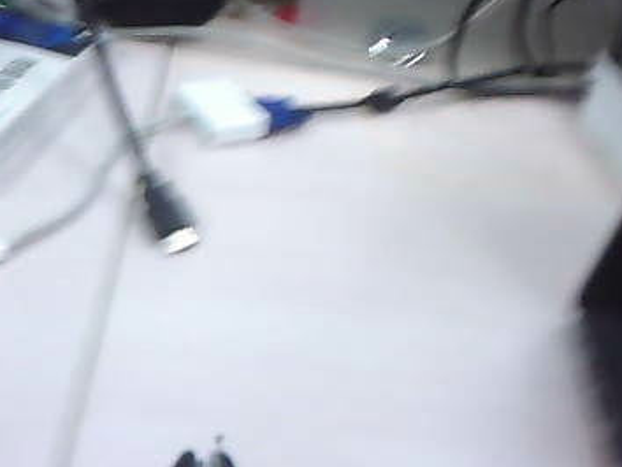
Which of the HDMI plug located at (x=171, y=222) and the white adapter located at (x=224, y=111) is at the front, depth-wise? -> HDMI plug
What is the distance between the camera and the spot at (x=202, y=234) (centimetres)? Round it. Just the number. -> 41
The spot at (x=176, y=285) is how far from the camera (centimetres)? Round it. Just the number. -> 37
